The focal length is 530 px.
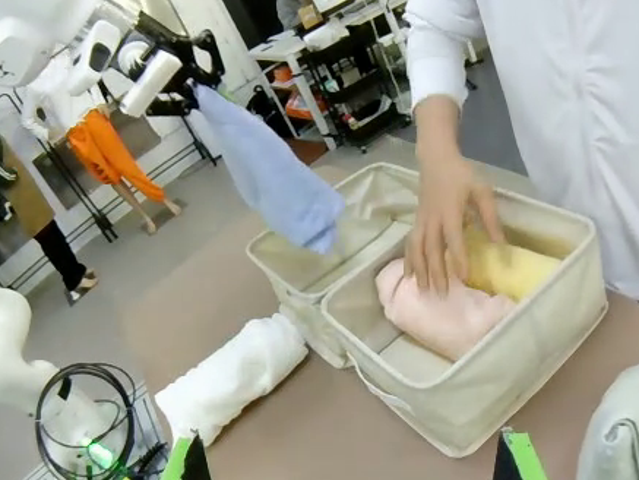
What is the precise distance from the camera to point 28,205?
134.19 inches

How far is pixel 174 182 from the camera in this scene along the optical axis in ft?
14.961

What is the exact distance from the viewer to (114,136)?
147.66 inches

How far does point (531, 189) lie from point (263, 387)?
1.946m

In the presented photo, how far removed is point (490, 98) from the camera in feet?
10.580

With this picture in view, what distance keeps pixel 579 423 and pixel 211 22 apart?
4437 millimetres

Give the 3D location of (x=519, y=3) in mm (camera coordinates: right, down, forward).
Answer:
(231, -287, 560)

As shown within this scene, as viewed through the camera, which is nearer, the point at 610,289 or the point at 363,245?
the point at 610,289

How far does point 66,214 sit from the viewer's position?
430.3cm

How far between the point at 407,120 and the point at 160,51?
302.5 cm

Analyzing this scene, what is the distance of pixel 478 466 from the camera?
517 millimetres

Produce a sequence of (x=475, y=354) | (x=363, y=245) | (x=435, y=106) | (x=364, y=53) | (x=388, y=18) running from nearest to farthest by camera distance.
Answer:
(x=475, y=354)
(x=435, y=106)
(x=363, y=245)
(x=388, y=18)
(x=364, y=53)

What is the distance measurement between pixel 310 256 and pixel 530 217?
37.5 cm

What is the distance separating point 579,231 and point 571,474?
0.892 ft

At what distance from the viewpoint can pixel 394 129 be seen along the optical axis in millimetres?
3371

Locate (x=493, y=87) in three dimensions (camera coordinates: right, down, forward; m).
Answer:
(1.146, -1.045, 3.337)

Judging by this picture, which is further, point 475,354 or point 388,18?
point 388,18

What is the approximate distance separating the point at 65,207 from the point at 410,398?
4447 millimetres

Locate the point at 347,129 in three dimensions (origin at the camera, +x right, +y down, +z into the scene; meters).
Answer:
(0.169, -0.699, 3.306)

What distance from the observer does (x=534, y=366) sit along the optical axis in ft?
1.739

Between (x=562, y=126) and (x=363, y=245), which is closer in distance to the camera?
(x=562, y=126)

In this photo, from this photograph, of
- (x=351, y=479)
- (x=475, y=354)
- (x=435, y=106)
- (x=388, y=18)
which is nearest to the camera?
(x=475, y=354)

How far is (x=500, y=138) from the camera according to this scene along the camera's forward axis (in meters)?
2.786
